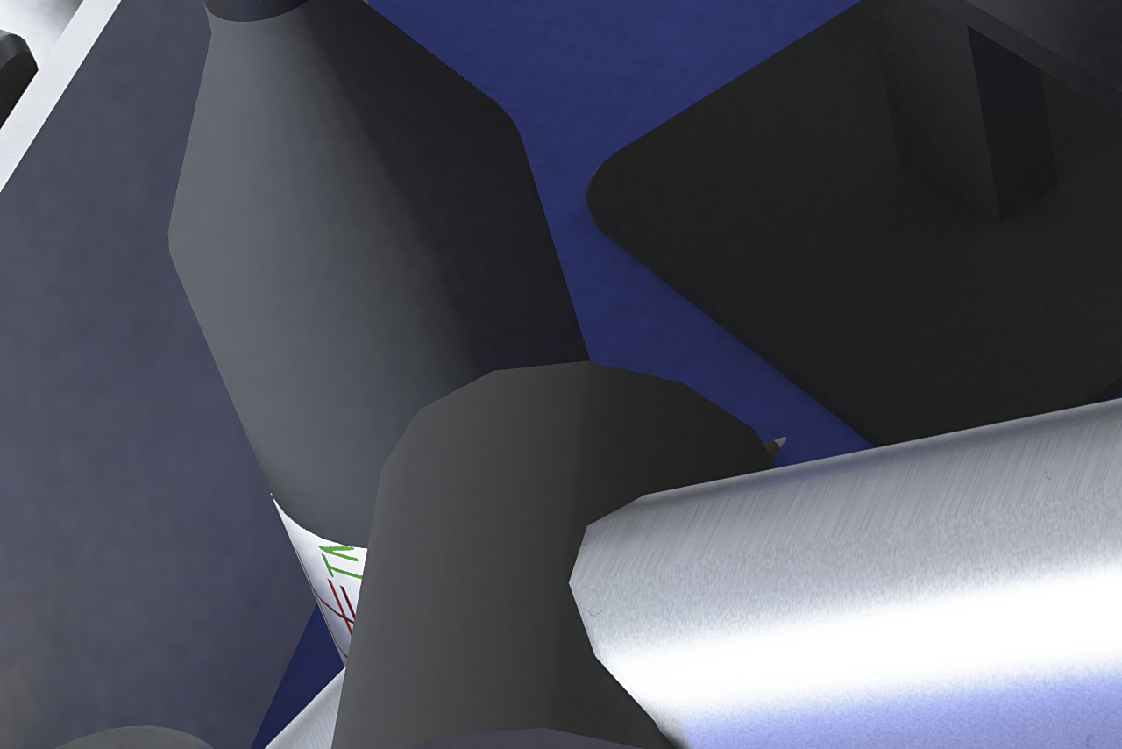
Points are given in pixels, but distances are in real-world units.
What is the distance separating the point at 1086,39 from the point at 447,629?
14.74 inches

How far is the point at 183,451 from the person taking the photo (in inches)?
33.42

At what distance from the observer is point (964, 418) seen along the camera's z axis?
0.912 m

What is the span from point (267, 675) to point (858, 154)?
28.1cm

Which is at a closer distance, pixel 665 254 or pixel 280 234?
pixel 280 234

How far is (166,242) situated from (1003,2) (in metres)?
0.257

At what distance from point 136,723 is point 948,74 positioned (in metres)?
0.336

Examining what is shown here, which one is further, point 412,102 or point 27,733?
point 27,733

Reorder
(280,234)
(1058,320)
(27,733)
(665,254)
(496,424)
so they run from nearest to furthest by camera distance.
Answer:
(496,424), (280,234), (27,733), (1058,320), (665,254)

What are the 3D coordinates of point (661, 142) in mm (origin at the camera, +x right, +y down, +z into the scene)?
(36, -83, 1049)

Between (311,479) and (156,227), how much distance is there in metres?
0.147

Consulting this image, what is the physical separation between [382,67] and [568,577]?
0.164 meters

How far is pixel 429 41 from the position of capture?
114.5cm

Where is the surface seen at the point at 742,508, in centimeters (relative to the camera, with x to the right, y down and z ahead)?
(3.2, 2.4, 52.6)

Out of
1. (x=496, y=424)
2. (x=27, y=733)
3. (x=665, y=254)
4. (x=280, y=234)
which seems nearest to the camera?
(x=496, y=424)

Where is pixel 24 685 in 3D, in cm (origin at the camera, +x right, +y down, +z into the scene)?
(-14.1, 8.2, 77.3)

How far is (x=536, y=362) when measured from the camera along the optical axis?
70.3 centimetres

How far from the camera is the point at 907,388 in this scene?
928 millimetres

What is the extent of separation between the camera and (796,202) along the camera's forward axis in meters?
1.007

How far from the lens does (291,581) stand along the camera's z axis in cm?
91.7

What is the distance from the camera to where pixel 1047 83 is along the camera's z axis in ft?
3.353

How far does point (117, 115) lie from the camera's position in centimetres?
80.7

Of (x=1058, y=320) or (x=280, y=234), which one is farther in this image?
(x=1058, y=320)
